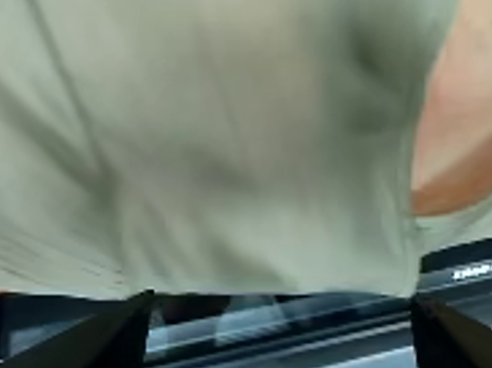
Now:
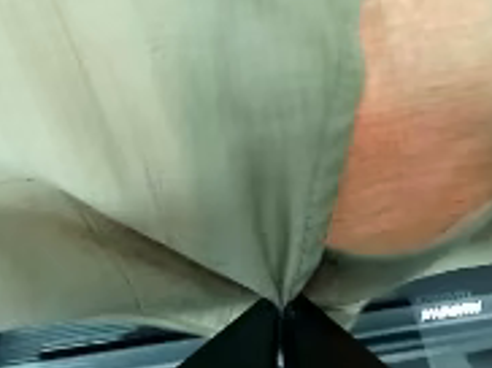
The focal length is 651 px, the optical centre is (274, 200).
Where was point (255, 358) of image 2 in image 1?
on the gripper
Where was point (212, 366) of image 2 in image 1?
on the gripper
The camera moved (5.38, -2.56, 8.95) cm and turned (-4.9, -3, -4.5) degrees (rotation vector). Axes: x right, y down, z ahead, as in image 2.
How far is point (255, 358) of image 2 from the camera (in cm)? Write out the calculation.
Match in image 1: it moves with the camera, so can't triangulate
Depth ≈ 12.0 cm
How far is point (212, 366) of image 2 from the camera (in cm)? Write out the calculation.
Match in image 1: it moves with the camera, so can't triangulate
Depth ≈ 11.7 cm
